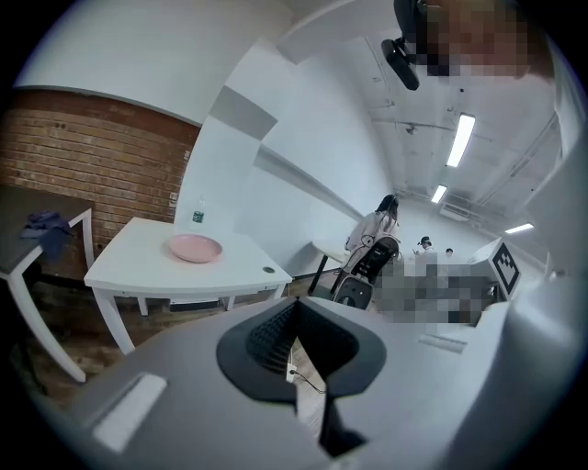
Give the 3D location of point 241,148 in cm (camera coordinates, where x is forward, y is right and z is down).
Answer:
(84.4, -37.5, -58.0)

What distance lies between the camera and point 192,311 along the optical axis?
2.957 feet

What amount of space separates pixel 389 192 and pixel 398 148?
1.81 m

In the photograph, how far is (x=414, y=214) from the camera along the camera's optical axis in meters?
3.92

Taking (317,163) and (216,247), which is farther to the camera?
(317,163)

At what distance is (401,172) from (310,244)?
133.97 inches

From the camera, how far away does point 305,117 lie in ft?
3.64

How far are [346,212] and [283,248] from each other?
1.55m

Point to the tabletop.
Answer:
(138, 264)

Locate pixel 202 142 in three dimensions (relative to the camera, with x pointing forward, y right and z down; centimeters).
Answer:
(67.4, -57.0, -54.8)

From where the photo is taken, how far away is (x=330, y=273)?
120.99 inches

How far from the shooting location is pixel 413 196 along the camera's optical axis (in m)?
3.97

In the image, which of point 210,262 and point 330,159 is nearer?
point 210,262

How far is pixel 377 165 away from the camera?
259.4 centimetres

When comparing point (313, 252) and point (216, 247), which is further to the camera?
point (313, 252)

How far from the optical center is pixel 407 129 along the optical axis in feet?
4.75

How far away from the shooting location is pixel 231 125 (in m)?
0.73

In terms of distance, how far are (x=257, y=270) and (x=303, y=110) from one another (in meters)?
1.43

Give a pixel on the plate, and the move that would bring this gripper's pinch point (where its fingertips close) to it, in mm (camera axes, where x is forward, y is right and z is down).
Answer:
(195, 248), offset (477, -493, 29)
